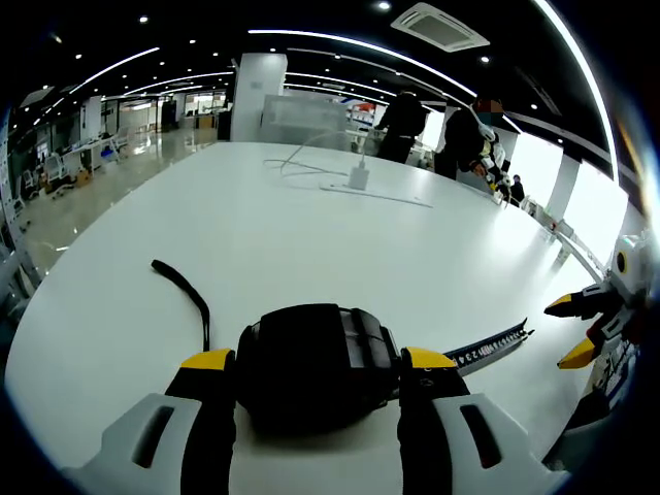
1. hey which is further back, the surface at [152, 248] or the surface at [327, 435]
A) the surface at [152, 248]
B) the surface at [327, 435]
A)
2. Checking: how far is the surface at [423, 215] from my camera right now?
A) 233 mm
B) 473 mm
B)
3. What's the distance to the surface at [162, 335] from the camera position?
A) 246 mm
B) 139 mm
B)
4. Tell me how far into the scene the surface at [170, 109] sits, measured from the camera.
A) 3561 mm
B) 7238 mm
C) 14714 mm
A)
5. Is it more than 8000 mm from the camera to the surface at [255, 120]?
A) No
B) Yes
A)
6. What's the camera depth reading for the surface at [372, 85]?
A) 13686 mm
B) 2747 mm
C) 8013 mm
D) 4692 mm
D)
